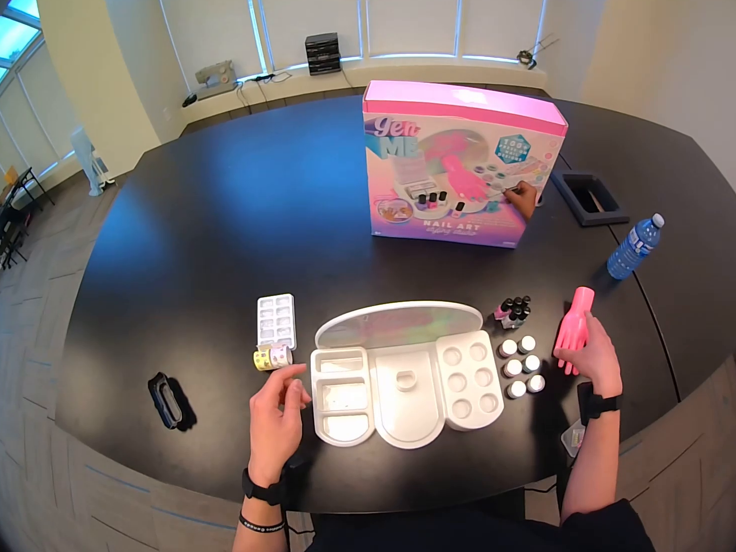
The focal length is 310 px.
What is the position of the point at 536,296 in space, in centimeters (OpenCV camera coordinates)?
(34.0, 4.5, 55.5)

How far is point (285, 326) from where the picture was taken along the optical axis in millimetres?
538

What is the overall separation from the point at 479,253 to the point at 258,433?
21.10 inches

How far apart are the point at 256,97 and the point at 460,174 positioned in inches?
91.21

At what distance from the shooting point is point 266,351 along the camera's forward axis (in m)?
0.485

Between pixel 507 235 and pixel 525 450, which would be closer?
pixel 525 450

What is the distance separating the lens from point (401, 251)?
0.630 meters

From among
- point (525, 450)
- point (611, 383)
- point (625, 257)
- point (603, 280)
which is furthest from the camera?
point (603, 280)

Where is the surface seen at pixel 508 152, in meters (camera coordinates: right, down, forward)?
(0.216, -0.188, 0.409)

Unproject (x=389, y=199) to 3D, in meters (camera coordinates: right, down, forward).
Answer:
(0.038, -0.138, 0.543)

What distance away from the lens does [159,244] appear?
6.824 feet

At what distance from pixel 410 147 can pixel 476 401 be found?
1.310 feet

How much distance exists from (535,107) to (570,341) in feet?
1.361

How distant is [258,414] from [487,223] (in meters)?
0.502

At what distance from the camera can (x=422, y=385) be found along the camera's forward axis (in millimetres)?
443

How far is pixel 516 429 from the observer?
1.350 feet

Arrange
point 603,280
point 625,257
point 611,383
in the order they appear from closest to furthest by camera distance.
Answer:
point 611,383 < point 625,257 < point 603,280

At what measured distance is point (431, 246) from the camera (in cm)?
63.4

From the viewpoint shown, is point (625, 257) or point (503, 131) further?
point (625, 257)

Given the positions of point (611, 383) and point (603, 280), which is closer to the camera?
point (611, 383)

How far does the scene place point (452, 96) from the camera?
37.2 cm

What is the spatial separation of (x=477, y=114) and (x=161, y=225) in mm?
2510

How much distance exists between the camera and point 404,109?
38.5 centimetres
